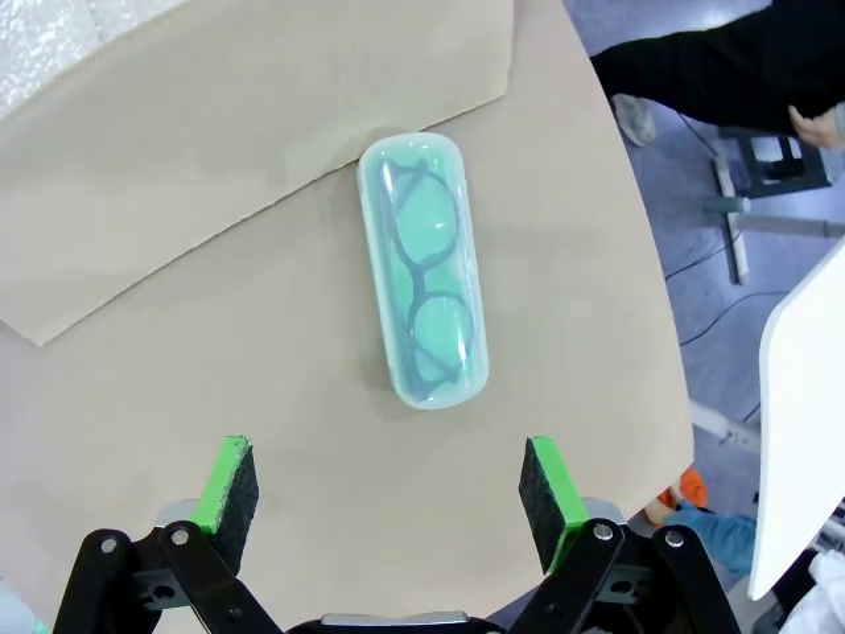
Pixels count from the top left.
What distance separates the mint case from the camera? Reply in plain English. The mint case is at a depth of 0.268 meters.
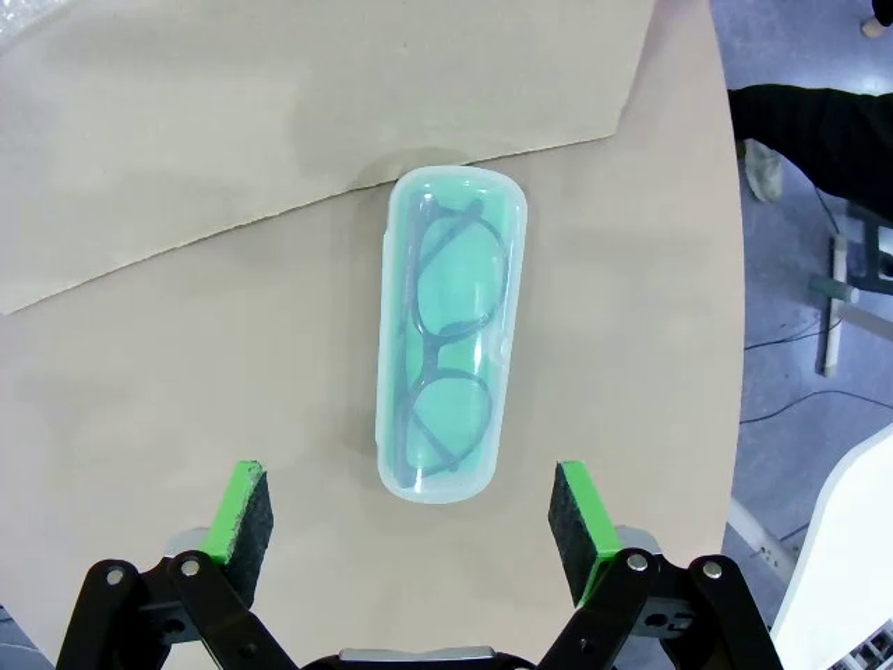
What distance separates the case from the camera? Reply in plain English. The case is at a depth of 0.224 meters.
